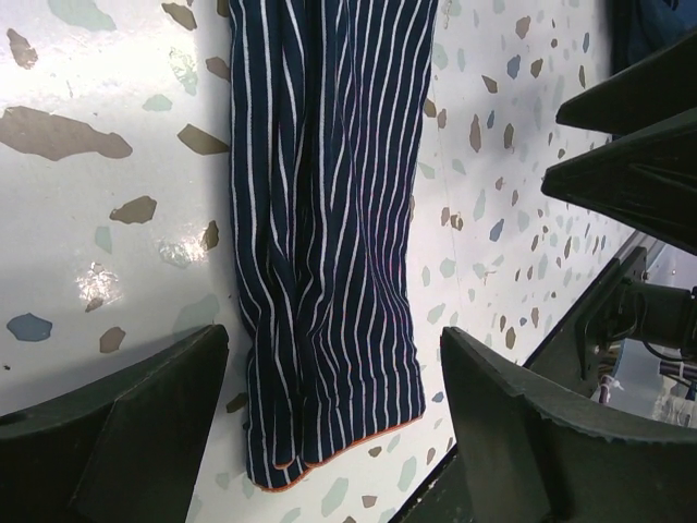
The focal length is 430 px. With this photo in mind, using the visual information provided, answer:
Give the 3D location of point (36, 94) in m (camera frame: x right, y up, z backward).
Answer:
(-0.081, 0.044, -0.107)

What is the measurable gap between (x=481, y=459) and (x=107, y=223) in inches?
4.73

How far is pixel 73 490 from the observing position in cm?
6.6

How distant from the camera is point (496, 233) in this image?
27.9cm

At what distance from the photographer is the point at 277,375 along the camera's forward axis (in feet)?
0.515

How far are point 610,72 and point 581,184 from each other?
0.877ft

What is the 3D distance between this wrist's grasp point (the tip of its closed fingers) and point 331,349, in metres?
0.019

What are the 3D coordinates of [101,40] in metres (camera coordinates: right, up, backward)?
(-0.069, 0.061, -0.115)

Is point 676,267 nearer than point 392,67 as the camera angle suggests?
No

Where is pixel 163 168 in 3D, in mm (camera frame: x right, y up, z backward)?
(-59, 30, -131)

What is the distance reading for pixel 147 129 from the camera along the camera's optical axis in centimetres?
12.6

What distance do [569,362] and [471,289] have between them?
20.5 cm

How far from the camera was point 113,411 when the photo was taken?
7.7cm

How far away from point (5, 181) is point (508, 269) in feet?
0.905

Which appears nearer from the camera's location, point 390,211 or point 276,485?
point 276,485

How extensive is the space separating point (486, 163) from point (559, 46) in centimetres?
12.6

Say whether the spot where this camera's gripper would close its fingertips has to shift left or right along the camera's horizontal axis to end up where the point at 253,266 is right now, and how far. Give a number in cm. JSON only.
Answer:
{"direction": "left", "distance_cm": 2.7}

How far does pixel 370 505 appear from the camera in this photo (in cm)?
23.0

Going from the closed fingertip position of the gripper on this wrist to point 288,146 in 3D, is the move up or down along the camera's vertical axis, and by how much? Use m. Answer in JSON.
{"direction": "up", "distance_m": 0.064}

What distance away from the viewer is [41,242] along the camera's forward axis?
0.112 metres

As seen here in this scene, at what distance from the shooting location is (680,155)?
16.5 centimetres

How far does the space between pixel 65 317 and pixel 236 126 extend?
3.01 inches

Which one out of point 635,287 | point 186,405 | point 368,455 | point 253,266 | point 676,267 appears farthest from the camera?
point 676,267

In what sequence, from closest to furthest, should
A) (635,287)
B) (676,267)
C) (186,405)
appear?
1. (186,405)
2. (635,287)
3. (676,267)

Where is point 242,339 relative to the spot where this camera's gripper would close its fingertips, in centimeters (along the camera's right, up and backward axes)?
(-3.4, -0.4, -1.1)

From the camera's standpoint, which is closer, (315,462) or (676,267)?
(315,462)

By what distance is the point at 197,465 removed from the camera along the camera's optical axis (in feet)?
0.392
